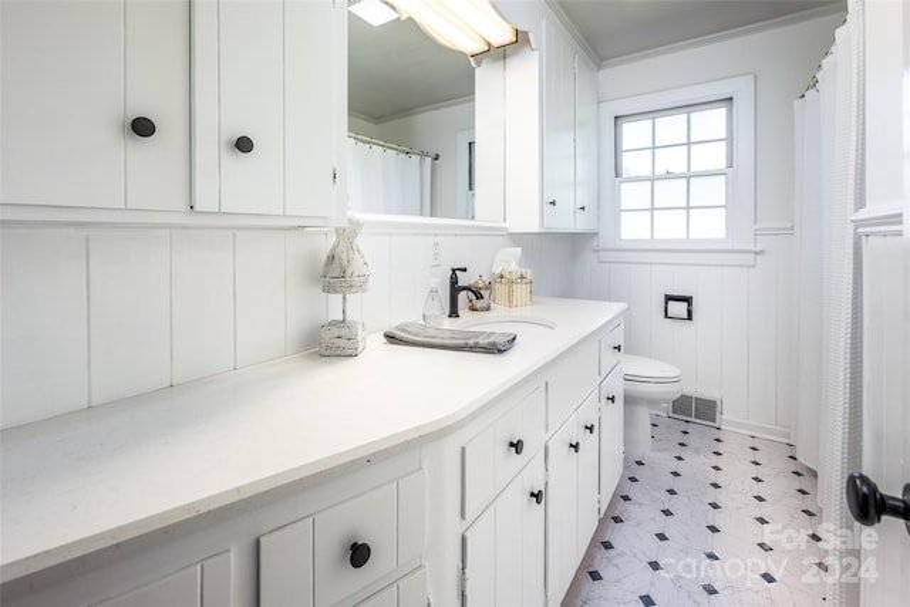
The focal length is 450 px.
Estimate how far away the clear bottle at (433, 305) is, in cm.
158.8
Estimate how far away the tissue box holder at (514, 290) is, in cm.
212.5
